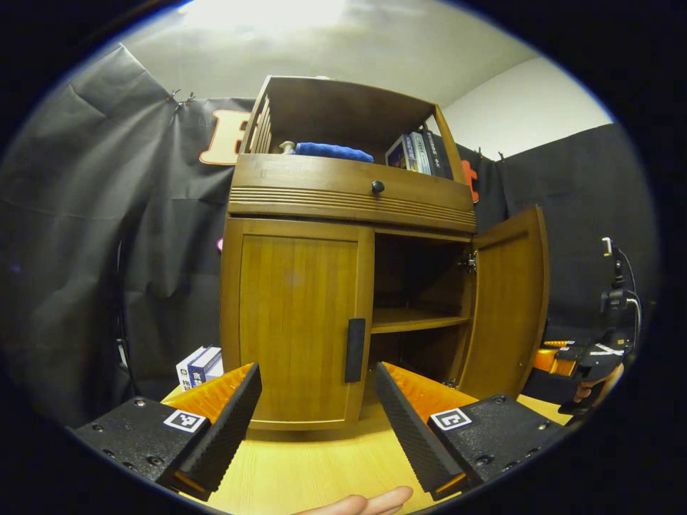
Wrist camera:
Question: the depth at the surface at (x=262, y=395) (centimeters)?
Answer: The surface at (x=262, y=395) sits about 33.8 centimeters away.

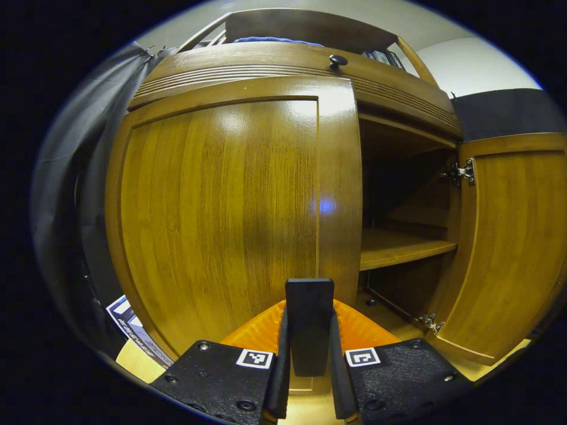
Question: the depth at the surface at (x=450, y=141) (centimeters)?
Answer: The surface at (x=450, y=141) sits about 20.4 centimeters away.

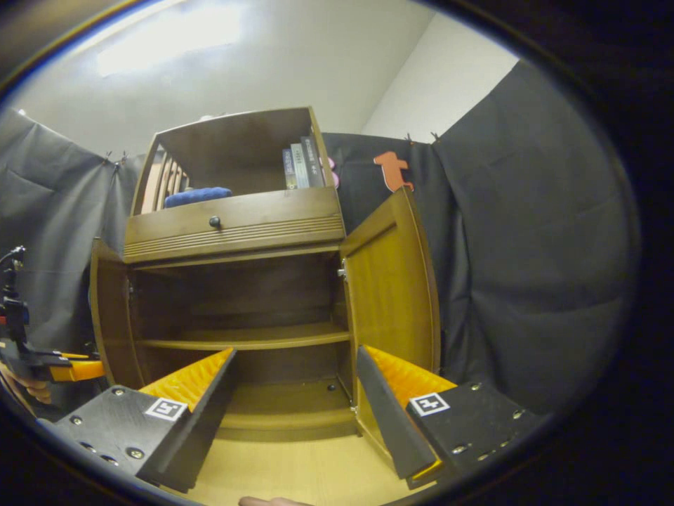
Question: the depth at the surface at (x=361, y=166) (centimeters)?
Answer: The surface at (x=361, y=166) sits about 106.2 centimeters away.

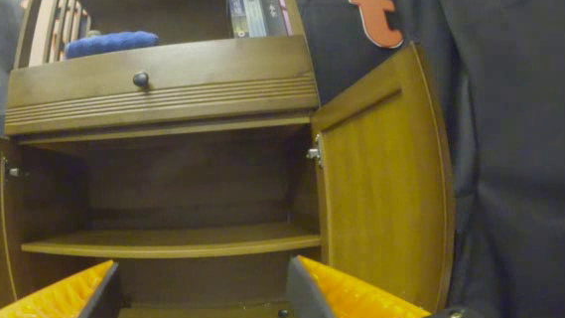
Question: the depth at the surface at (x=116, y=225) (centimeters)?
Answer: The surface at (x=116, y=225) sits about 76.4 centimeters away.

